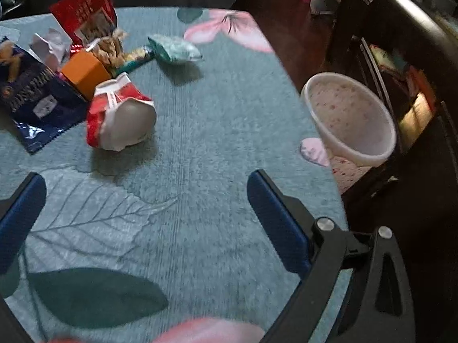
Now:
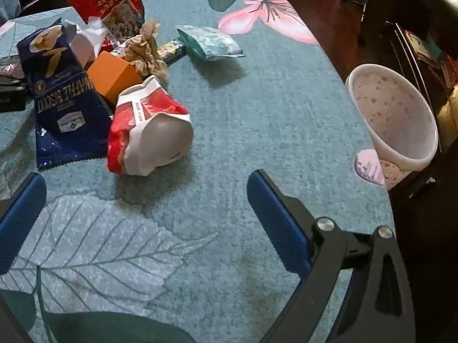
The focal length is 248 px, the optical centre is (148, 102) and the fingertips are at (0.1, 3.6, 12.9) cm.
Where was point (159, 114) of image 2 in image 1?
[129, 99]
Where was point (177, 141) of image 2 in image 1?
[143, 123]
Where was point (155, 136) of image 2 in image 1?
[125, 118]
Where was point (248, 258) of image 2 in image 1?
[204, 220]
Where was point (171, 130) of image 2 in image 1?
[139, 113]
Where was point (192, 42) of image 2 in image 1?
[159, 48]
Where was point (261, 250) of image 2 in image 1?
[216, 213]
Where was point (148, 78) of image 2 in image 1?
[120, 74]
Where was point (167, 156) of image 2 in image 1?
[135, 137]
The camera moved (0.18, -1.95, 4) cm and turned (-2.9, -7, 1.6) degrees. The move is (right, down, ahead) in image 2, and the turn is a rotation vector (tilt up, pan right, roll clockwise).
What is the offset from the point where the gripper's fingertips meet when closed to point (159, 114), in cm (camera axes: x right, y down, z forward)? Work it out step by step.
Same point in image 1: (129, 99)
Lens distortion: small
Corrected for the turn = (129, 99) rotated by (2.9, 7, -1.6) degrees = (159, 87)
Parallax in y = 87 - 114 = -27 px
Pixels from centre = 87 - 102 = -15 px
Depth = (focal length * move down - pixels from centre * move ahead) / parallax = (248 * (-1.95) - (-15) * 4) / (-27) = (-483.6 - (-60)) / (-27) = -423.6 / (-27) = 15.7 cm
Right of the camera = (x - centre x) * depth / focal length = (159 - 148) * 15.7 / 248 = 0.7 cm
Down from the camera = (y - centre y) * depth / focal length = (114 - 102) * 15.7 / 248 = 0.8 cm
From the fingertips = (right, down, depth) - fingertips = (0.7, 0.8, 15.7) - (0.1, 3.6, 12.9) = (0.6, -2.8, 2.8) cm
Between the fingers? no
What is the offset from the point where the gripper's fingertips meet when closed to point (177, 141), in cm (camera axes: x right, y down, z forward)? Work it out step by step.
Same point in image 1: (143, 123)
Lens distortion: small
Corrected for the turn = (143, 123) rotated by (2.9, 7, -1.6) degrees = (174, 110)
Parallax in y = 110 - 141 = -31 px
Pixels from centre = 110 - 102 = 8 px
Depth = (focal length * move down - pixels from centre * move ahead) / parallax = (248 * (-1.95) - 8 * 4) / (-31) = (-483.6 - 32) / (-31) = -515.6 / (-31) = 16.6 cm
Right of the camera = (x - centre x) * depth / focal length = (177 - 148) * 16.6 / 248 = 1.9 cm
Down from the camera = (y - centre y) * depth / focal length = (141 - 102) * 16.6 / 248 = 2.6 cm
From the fingertips = (right, down, depth) - fingertips = (1.9, 2.6, 16.6) - (0.1, 3.6, 12.9) = (1.8, -1.0, 3.7) cm
Between the fingers? no
